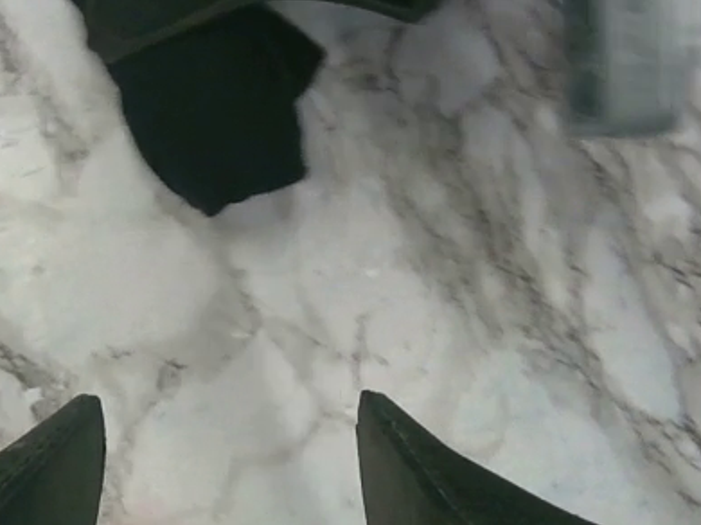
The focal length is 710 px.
Given the gripper's current pointing direction, how far ahead of the fingertips is the black cloth at x=211, y=92?
0.111 m
How far to the side of the end effector does the black cloth at x=211, y=92 lie?
0.008 m left
